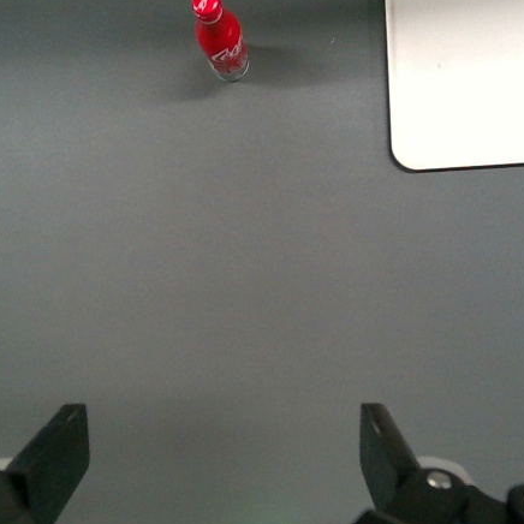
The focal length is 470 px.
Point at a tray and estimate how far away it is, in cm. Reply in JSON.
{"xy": [506, 72], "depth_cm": 59.9}
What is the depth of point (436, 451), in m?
0.644
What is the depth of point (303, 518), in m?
0.667
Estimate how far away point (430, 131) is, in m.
0.613
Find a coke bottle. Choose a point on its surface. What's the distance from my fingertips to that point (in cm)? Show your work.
Where the fingertips would meet: at (219, 412), depth ≈ 15.5 cm
Coke bottle: at (220, 40), depth ≈ 52.0 cm
Forward = object depth − fingertip depth = 52.0 − 15.5 = 36.5 cm
Right of the fingertips ≈ -2.1 cm
Down from the fingertips ≈ -29.4 cm
Total distance = √(forward² + right² + down²) = √(36.5² + (-2.1)² + (-29.4)²) = 46.9 cm
